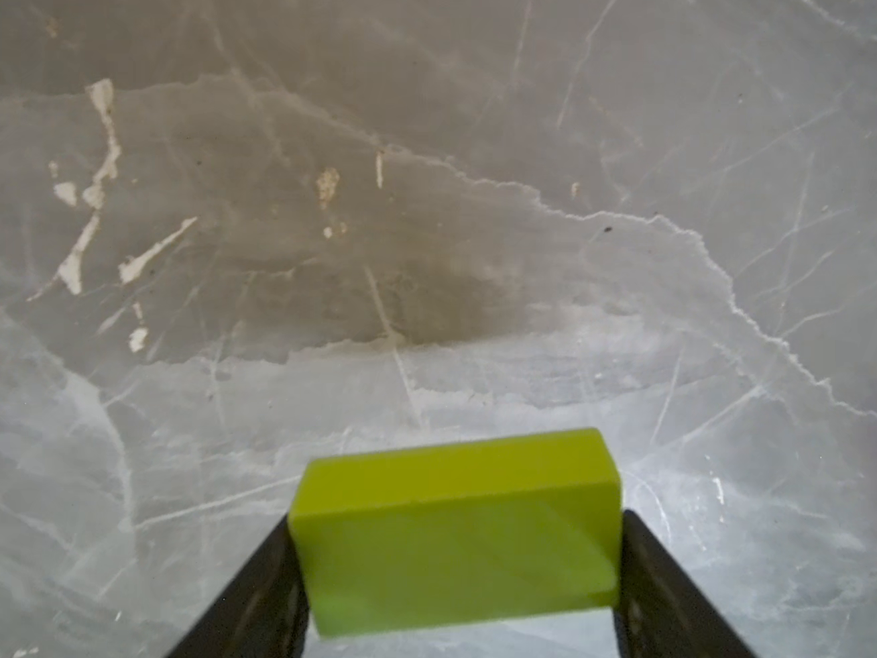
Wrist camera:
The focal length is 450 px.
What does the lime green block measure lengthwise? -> 5.9 centimetres
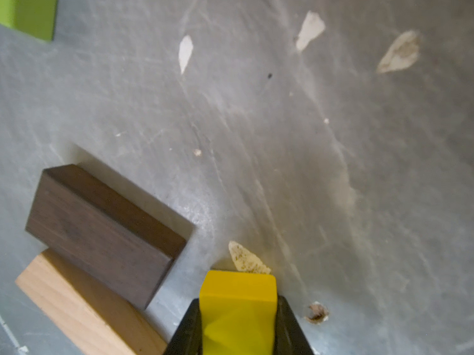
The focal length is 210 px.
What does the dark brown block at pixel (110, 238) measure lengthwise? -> 5.7 centimetres
